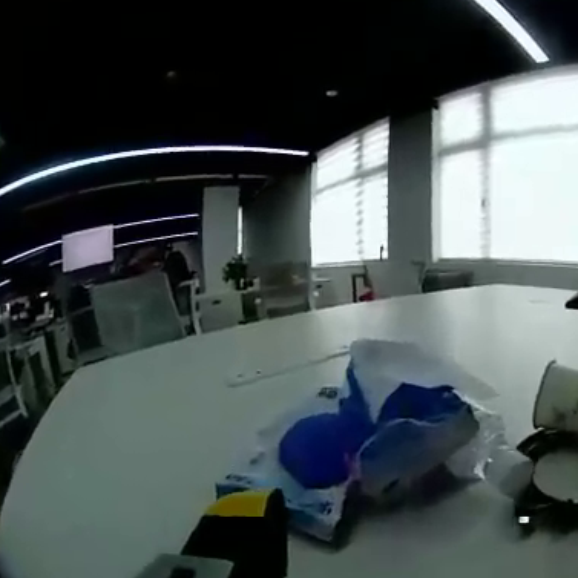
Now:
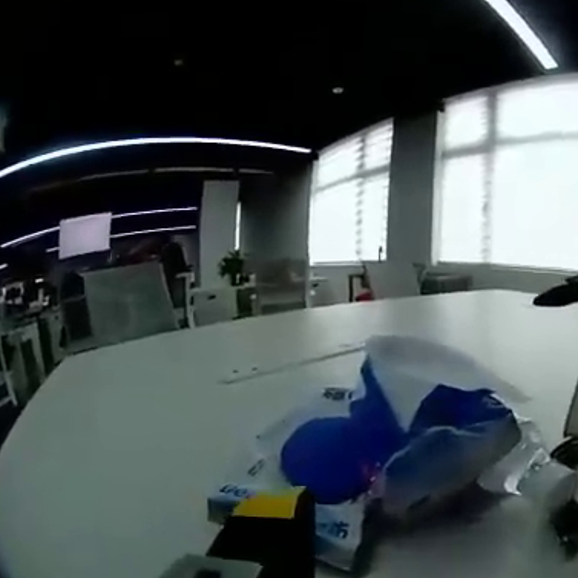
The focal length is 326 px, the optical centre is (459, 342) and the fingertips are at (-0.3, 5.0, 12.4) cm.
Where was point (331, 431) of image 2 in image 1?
[322, 426]
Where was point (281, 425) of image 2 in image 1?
[279, 422]
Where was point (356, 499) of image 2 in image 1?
[341, 483]
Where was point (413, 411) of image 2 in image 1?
[380, 407]
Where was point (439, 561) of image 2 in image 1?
[408, 536]
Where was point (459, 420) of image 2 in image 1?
[421, 414]
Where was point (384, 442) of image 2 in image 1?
[360, 434]
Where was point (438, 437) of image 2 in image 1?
[400, 428]
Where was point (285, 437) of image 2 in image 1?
[283, 433]
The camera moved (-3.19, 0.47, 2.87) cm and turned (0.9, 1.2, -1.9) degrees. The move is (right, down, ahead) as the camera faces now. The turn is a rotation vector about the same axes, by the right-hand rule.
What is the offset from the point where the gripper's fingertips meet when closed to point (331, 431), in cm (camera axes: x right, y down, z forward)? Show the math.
Same point in image 1: (322, 426)
Lens distortion: too large to triangulate
Depth by eye ≈ 26.4 cm
Right of the camera ≈ -11.3 cm
Down from the camera ≈ 7.8 cm
From the fingertips = (right, down, depth) - fingertips = (-11.3, 7.8, 26.4) - (-0.3, 5.0, 12.4) = (-11.0, 2.8, 14.0) cm
Between the fingers? no
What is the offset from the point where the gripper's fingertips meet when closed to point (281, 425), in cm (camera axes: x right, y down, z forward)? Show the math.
Same point in image 1: (279, 422)
Lens distortion: too large to triangulate
Depth by eye ≈ 25.6 cm
Right of the camera ≈ -16.2 cm
Down from the camera ≈ 7.5 cm
From the fingertips = (right, down, depth) - fingertips = (-16.2, 7.5, 25.6) - (-0.3, 5.0, 12.4) = (-15.9, 2.5, 13.2) cm
Between the fingers? no
